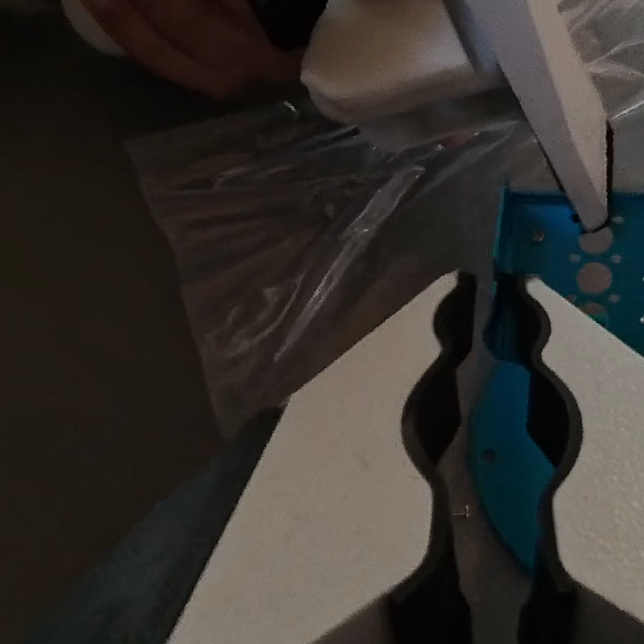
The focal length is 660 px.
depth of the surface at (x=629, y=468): 3.0 in
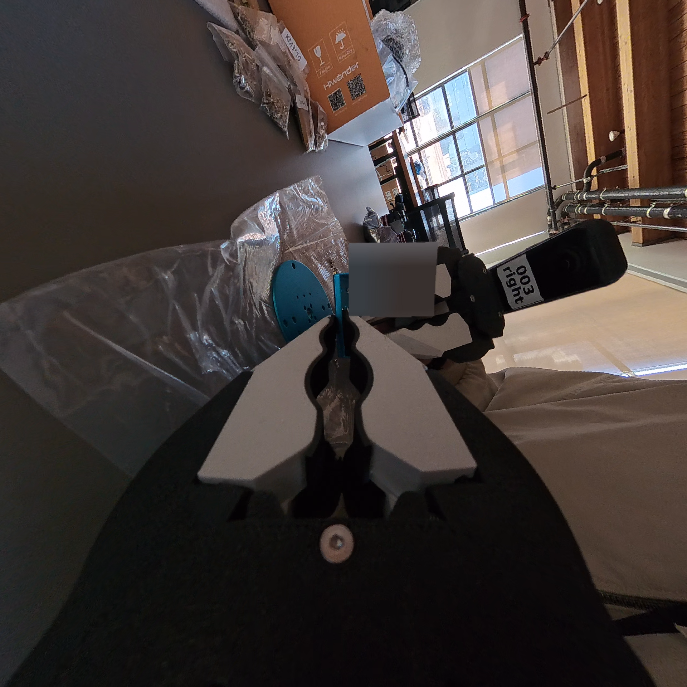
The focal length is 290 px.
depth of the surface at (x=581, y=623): 1.7 in
